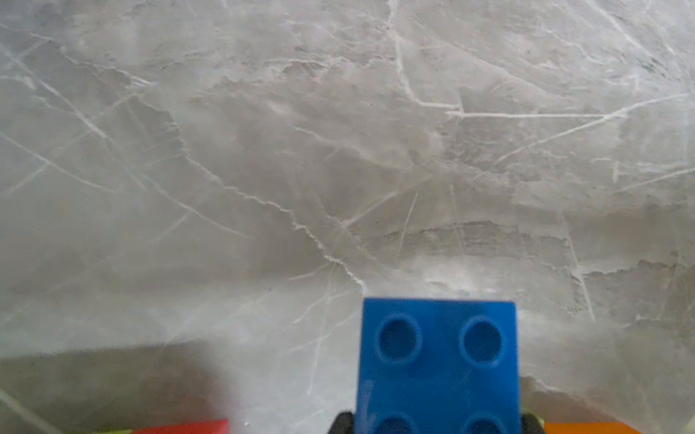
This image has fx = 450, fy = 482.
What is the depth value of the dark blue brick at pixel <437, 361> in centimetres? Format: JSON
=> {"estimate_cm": 8.4}
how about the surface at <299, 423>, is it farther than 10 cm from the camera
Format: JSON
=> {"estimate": true}
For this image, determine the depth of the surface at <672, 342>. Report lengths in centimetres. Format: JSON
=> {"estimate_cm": 20.0}
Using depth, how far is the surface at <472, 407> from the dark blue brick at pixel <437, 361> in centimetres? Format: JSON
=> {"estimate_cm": 1.0}
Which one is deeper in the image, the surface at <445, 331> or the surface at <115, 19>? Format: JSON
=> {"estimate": "surface at <115, 19>"}
